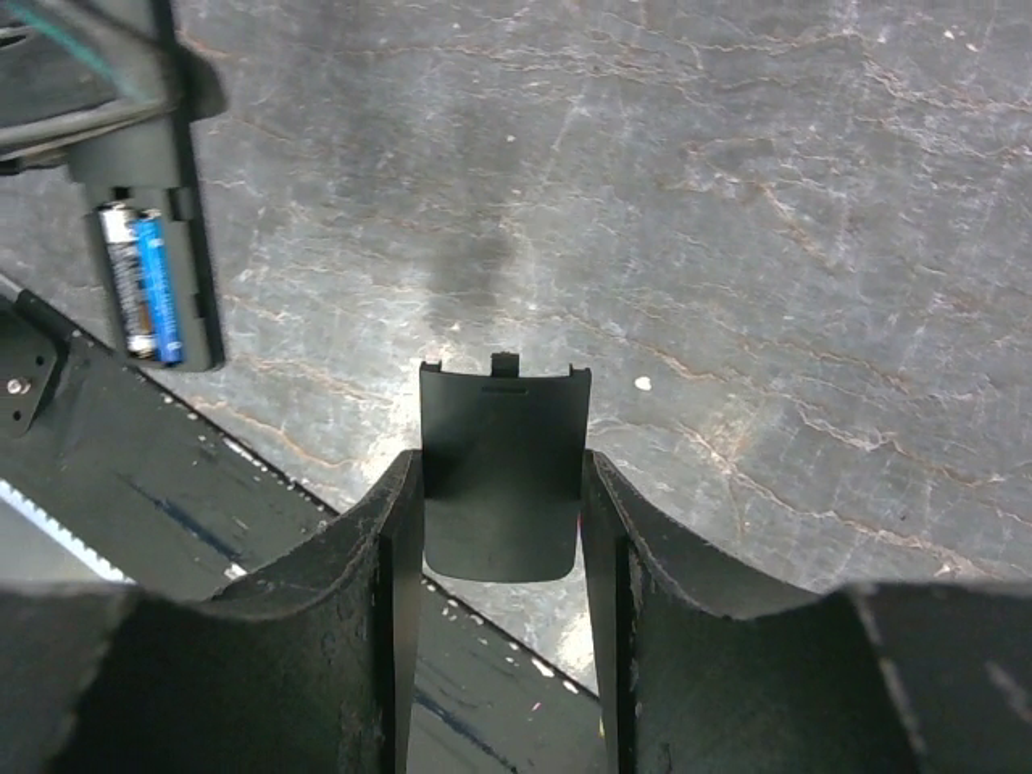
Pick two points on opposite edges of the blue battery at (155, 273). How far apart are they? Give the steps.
Real size: about 4.4 cm
Edges: (145, 211), (171, 364)
Size in the image = sqrt((171 - 145)^2 + (364 - 211)^2) = 155 px
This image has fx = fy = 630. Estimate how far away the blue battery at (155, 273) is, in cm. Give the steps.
Distance = focal length * real size / size in the image = 630 * 4.4 / 155 = 17.9 cm
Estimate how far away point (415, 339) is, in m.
0.330
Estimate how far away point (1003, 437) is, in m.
0.270
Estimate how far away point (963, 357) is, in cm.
27.1
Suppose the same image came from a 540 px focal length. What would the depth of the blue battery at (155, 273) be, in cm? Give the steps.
Distance = focal length * real size / size in the image = 540 * 4.4 / 155 = 15.3 cm
